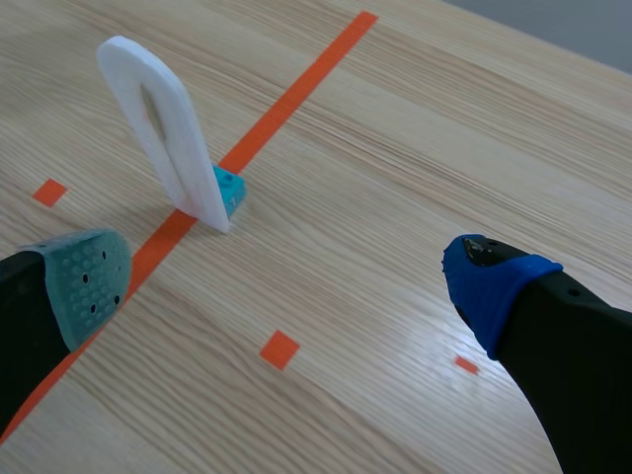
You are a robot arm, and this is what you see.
Find the depth of the card at (163, 129). (Unit: cm) No need to be exact. Answer in JSON.

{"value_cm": 20}

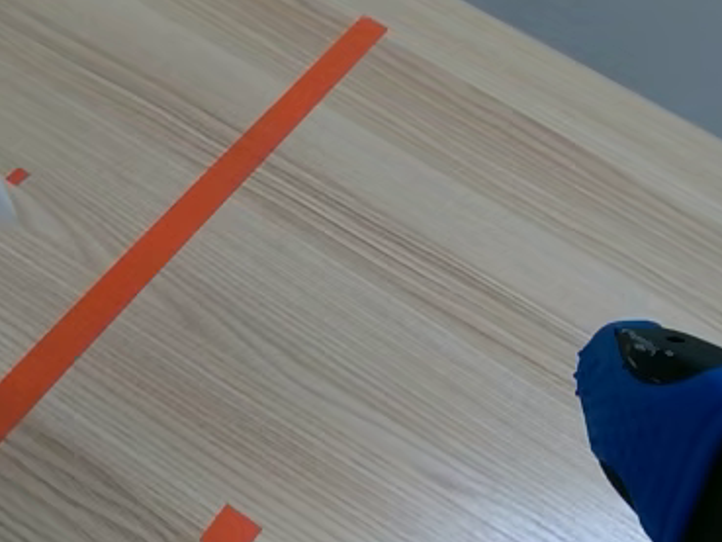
Find the depth of the spot at (124, 505). (Unit: cm) No need to be exact. Answer in JSON.

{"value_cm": 32}

